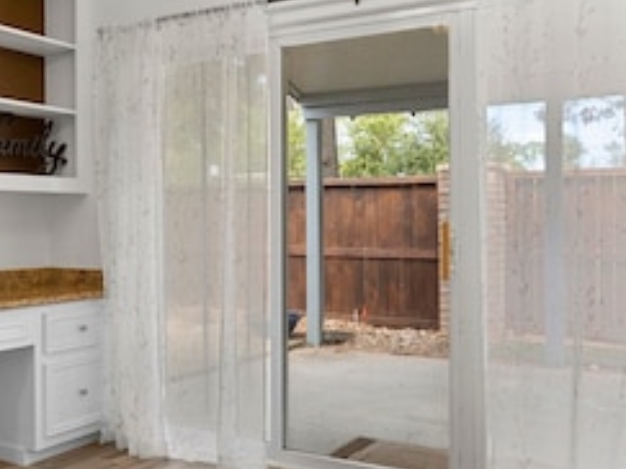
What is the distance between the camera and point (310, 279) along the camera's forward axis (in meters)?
4.84

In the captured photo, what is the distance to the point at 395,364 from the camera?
5.13 metres

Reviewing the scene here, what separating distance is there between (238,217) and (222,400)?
0.89m

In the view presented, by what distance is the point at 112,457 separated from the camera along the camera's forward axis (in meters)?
3.97

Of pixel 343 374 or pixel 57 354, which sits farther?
pixel 343 374

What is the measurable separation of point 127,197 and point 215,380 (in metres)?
1.06

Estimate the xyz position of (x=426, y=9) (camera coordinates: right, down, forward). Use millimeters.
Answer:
(478, -964, 3501)

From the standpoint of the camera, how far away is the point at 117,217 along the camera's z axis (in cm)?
417

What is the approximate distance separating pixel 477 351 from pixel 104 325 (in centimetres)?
199

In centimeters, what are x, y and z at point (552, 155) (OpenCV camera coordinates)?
(91, -30, 312)

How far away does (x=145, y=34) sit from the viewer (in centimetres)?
409

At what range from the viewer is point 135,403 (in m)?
4.03

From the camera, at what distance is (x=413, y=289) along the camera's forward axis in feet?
16.2

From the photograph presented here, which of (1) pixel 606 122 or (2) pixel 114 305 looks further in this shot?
(2) pixel 114 305

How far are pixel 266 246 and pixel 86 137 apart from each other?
1268mm

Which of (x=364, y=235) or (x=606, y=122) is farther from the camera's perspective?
(x=364, y=235)

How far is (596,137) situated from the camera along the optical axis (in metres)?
3.02

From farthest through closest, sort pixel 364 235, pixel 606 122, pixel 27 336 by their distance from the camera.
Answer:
pixel 364 235, pixel 27 336, pixel 606 122

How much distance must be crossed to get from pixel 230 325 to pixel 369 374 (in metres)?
1.50

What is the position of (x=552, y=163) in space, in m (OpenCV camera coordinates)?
(0.91, -0.27, 3.13)

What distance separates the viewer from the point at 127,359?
13.5ft

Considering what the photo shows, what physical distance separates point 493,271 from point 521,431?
633 millimetres

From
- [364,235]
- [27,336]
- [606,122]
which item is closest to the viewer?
[606,122]
